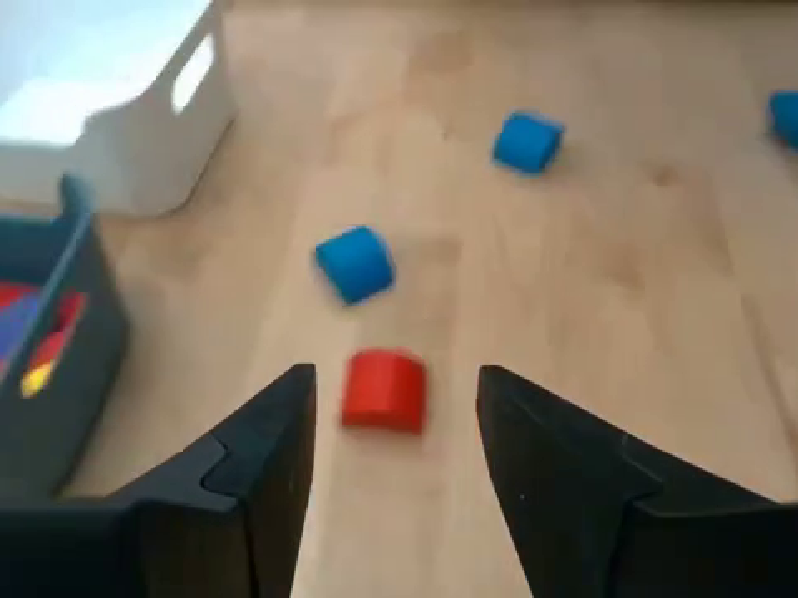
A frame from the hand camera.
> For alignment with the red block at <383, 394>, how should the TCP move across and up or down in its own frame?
You'd move 0.5 centimetres to the right and 5.7 centimetres down.
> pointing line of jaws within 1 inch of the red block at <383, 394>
no
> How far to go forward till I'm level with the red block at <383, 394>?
Still 10.3 centimetres.
